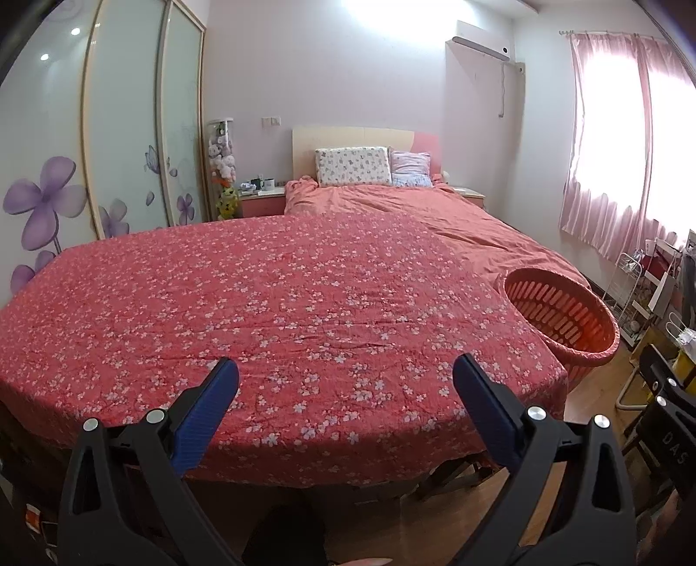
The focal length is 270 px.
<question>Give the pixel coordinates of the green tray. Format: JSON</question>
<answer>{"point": null}</answer>
<question>Say how far the red flowered cloth at (x=270, y=313) is from the point at (x=470, y=280). (in centimeters) Format: JSON</question>
<answer>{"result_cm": 30.0}</answer>
